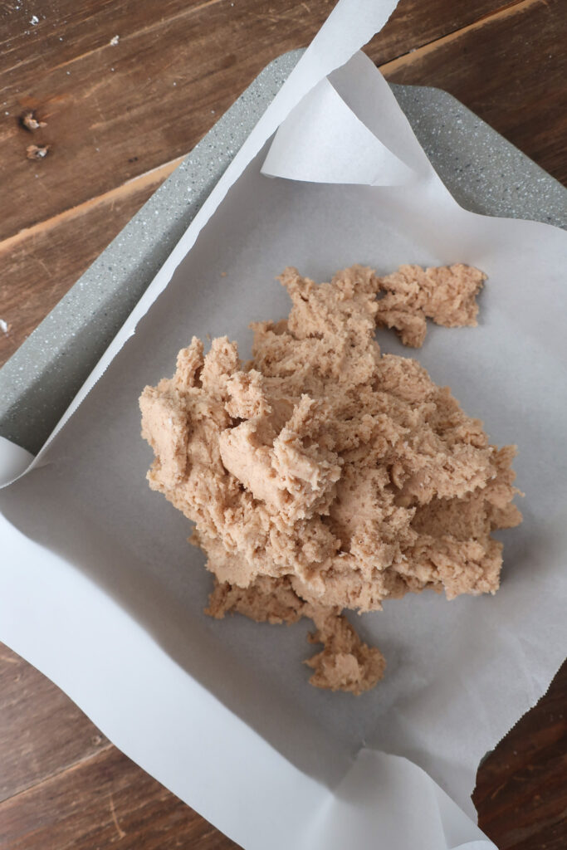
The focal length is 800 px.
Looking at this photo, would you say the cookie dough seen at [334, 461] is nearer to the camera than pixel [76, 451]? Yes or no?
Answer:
Yes.
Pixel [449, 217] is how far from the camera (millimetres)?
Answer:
383 mm.
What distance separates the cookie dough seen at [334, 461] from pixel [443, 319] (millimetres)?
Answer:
111 mm.
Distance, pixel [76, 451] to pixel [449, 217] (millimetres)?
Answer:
212 mm.
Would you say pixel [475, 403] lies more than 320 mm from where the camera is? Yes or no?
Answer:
Yes.
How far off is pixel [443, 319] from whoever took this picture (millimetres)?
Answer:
404 mm.
